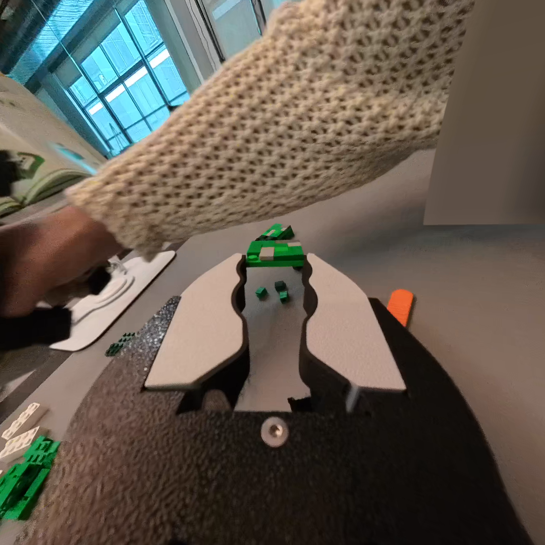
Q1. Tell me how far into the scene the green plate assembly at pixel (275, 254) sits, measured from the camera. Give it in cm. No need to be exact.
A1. 13 cm

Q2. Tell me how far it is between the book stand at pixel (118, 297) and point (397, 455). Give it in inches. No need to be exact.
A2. 17 in

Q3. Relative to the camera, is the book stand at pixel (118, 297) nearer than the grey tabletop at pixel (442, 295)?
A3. no

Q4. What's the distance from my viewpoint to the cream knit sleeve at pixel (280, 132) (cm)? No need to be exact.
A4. 16 cm

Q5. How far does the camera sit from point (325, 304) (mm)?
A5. 90 mm

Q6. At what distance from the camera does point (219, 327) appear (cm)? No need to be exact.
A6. 8 cm

